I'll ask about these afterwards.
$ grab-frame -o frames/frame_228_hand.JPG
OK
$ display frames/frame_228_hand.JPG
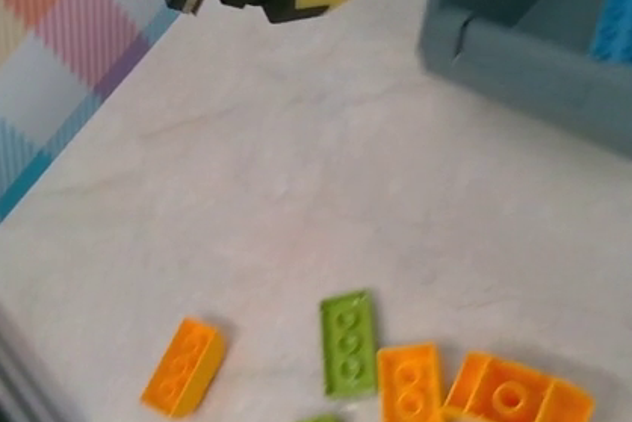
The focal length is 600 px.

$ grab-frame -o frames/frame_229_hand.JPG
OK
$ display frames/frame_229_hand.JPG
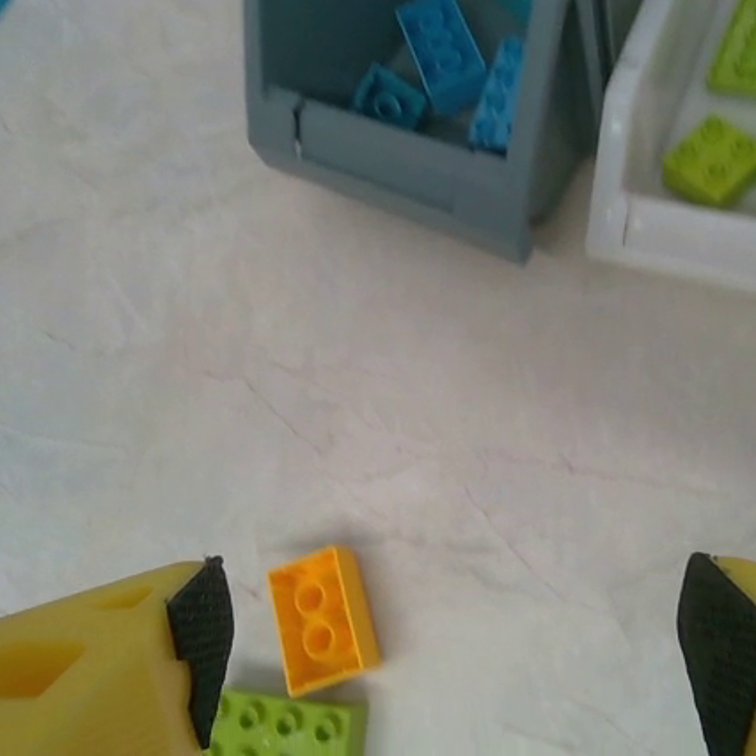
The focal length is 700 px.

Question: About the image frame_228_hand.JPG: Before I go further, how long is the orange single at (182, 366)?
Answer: About 0.064 meters.

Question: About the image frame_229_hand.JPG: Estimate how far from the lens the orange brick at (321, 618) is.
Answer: Around 0.269 meters.

